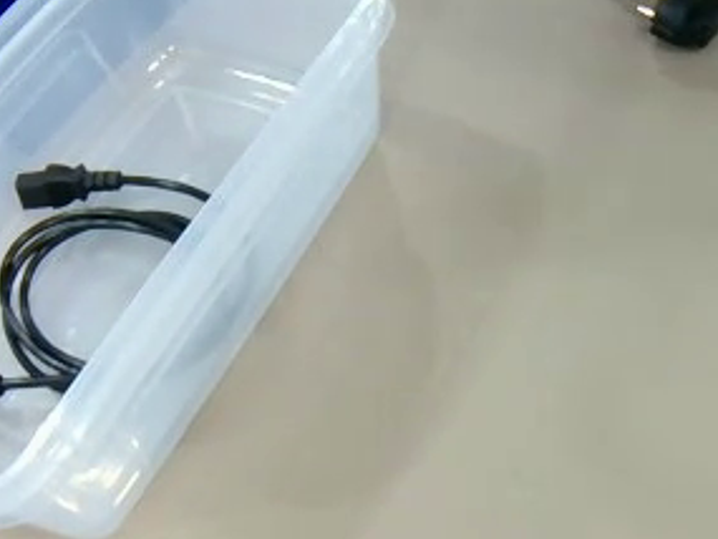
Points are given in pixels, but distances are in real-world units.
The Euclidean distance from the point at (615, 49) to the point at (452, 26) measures 10.6 centimetres.
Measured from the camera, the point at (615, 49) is 54.8 centimetres away.
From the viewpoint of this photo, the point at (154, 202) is 52.8 centimetres away.
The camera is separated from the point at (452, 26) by 57.9 centimetres.
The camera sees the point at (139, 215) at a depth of 49.5 centimetres.
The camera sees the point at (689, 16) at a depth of 52.0 centimetres.
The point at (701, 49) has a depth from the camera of 53.9 centimetres.
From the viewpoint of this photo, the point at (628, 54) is 54.4 centimetres away.
